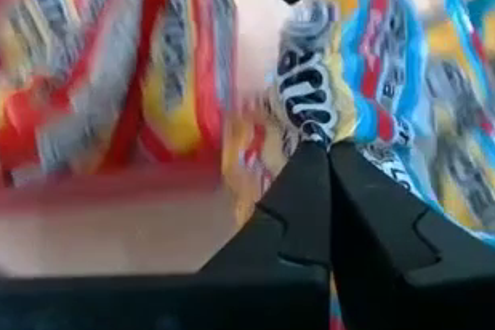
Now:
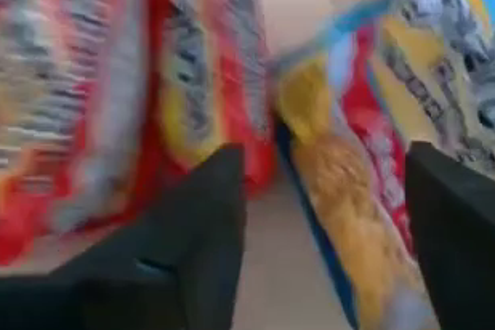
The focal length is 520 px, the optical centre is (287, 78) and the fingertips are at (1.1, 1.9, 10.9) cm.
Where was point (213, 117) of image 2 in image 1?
[187, 91]
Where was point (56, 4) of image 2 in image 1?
out of view
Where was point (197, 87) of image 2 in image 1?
[177, 66]
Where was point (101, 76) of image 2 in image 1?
[103, 31]
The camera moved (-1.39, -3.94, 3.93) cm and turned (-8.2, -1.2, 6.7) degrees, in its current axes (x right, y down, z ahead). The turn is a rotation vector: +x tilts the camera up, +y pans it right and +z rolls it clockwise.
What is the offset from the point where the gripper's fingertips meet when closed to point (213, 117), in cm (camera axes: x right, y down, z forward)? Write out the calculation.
In image 1: (187, 91)
Lens distortion: small
Without the rotation = (187, 91) rotated by (8.2, 1.2, -6.7) degrees = (196, 28)
Parallax in y = 28 - 117 = -89 px
Pixels from centre = 28 - 78 = -50 px
Depth = (focal length · move down - pixels from centre · move ahead) / parallax = (520 · (-3.94) - (-50) · 3.93) / (-89) = (-2048.8 - (-196.5)) / (-89) = -1852.3 / (-89) = 20.8 cm
Right of the camera = (x - centre x) · depth / focal length = (213 - 287) · 20.8 / 520 = -3.0 cm
Down from the camera = (y - centre y) · depth / focal length = (117 - 78) · 20.8 / 520 = 1.6 cm
From the fingertips = (right, down, depth) - fingertips = (-3.0, 1.6, 20.8) - (1.1, 1.9, 10.9) = (-4.1, -0.3, 9.9) cm
Between the fingers? no
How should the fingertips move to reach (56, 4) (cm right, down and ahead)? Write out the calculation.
In image 1: out of view, so can't triangulate
Estimated depth ≈ 16.5 cm
Right of the camera = (x - centre x) · depth / focal length = (56 - 287) · 16.5 / 520 = -7.3 cm
Down from the camera = (y - centre y) · depth / focal length = (4 - 78) · 16.5 / 520 = -2.3 cm
From the fingertips = (right, down, depth) - fingertips = (-7.3, -2.3, 16.5) - (1.1, 1.9, 10.9) = (-8.4, -4.2, 5.6) cm
Between the fingers? no
